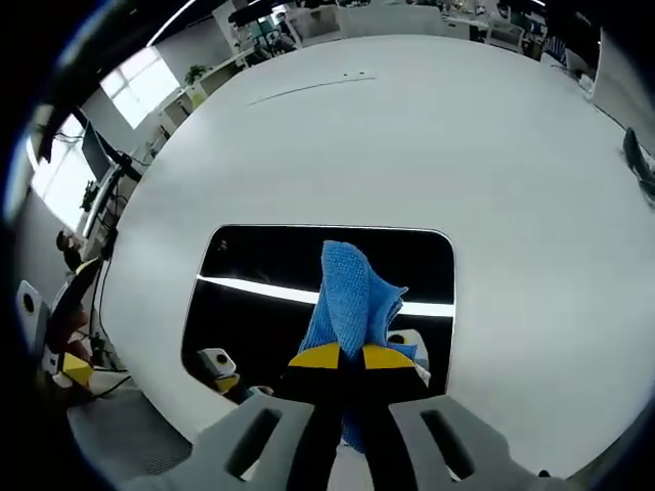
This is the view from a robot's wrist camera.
Estimate depth: the white table @ (x=430, y=143). Use centimetres.
Answer:
approx. 19.5 cm
If you measured from the camera, how much farther would the point at (x=170, y=195) be than the point at (x=306, y=179) (centimetres)?
Answer:
approx. 8.8 cm
Report the point-to-point distance between the white table @ (x=430, y=143) and the blue cleaning cloth @ (x=351, y=299). Use centimetres.
Answer:
approx. 18.5 cm
Tell me: the point at (x=375, y=360) or the blue cleaning cloth @ (x=351, y=299), which is nearer the camera?
Answer:
the point at (x=375, y=360)
